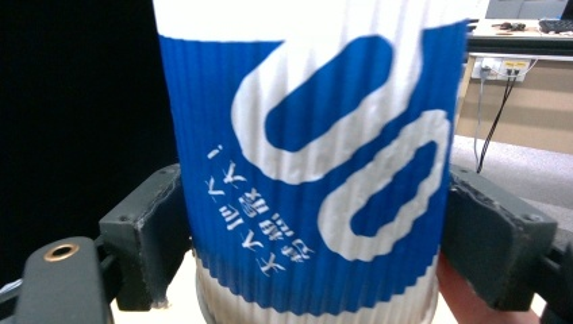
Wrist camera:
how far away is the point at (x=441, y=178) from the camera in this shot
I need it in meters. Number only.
0.060
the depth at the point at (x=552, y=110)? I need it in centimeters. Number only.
108.9
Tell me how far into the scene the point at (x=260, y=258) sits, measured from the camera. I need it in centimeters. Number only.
6.1
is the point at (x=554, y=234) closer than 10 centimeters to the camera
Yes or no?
yes
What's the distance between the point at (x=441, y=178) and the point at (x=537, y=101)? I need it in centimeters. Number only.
141.0
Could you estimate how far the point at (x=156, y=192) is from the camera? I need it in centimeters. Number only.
7.9
